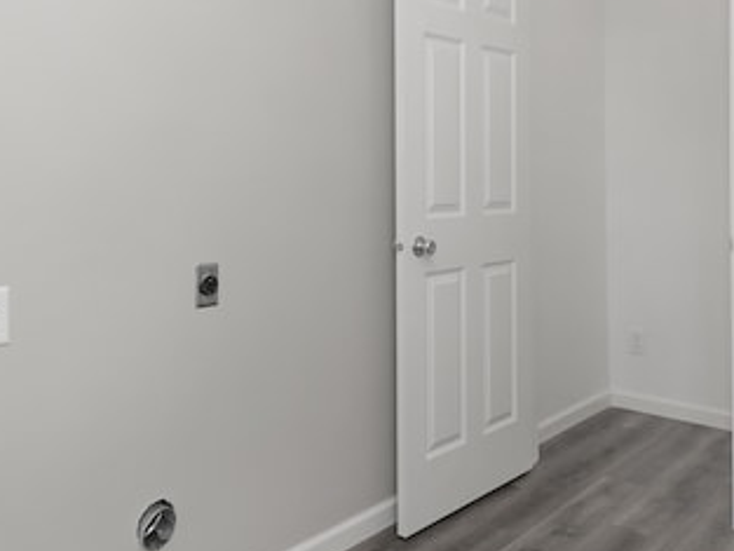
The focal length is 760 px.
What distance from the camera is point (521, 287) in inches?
120

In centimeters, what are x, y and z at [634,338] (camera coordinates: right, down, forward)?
(139, 32, 402)

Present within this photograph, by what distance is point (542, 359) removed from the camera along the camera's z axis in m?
3.58

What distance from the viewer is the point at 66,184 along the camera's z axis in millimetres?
1767

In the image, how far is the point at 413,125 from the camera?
2499 mm

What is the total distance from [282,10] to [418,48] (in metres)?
0.50

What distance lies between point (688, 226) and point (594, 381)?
92 cm

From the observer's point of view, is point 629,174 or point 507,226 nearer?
point 507,226

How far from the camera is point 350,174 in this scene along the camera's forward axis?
251 centimetres

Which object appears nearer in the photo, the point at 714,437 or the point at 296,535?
the point at 296,535

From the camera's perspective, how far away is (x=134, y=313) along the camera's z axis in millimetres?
1936

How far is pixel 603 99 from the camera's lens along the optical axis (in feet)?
13.1

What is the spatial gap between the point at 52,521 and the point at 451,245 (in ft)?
4.94

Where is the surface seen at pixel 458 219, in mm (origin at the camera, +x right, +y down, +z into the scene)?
(327, -208, 2705)

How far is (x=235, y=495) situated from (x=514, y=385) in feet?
4.22

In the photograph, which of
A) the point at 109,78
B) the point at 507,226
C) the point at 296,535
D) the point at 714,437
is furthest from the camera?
the point at 714,437

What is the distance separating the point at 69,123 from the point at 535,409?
2444mm

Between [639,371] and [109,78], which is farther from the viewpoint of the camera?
[639,371]

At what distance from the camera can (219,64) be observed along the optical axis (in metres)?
2.07

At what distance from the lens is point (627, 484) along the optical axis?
310 centimetres

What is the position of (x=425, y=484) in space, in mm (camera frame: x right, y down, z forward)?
(200, 702, 2681)

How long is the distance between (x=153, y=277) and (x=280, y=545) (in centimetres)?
95

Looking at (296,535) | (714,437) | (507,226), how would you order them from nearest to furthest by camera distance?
(296,535) < (507,226) < (714,437)
